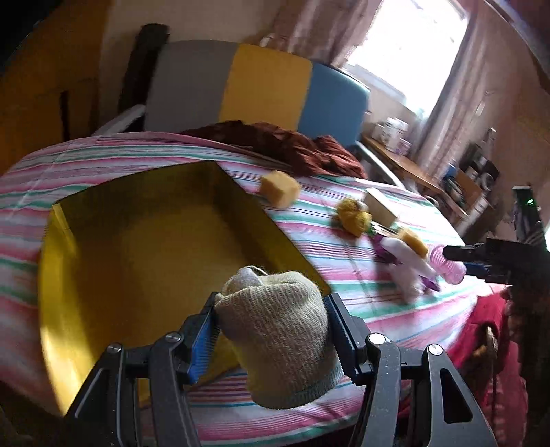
[request] To move the view from the white toy over to the sponge cube at <279, 188>, should the frame pan left or right?
A) right B) left
[reply] B
[request] On a slide of this picture viewed from its reverse side, which way from the white toy is the sponge cube at <279, 188>, left or right?
A) left B) right
[reply] B
[request] In the picture, is moving to the small carton at <380, 205> from the centre a move away from or towards the left edge?
A) towards B) away from
[reply] B
[request] In a left-to-right scan of the image, is the yellow box at <151, 241> met after or before the midpoint?
A) before B) after
[reply] A
[request] Rotating the picture 90 degrees counterclockwise, which would sit farther left, the white toy or the sponge cube at <279, 188>?
A) the white toy B) the sponge cube
[reply] B
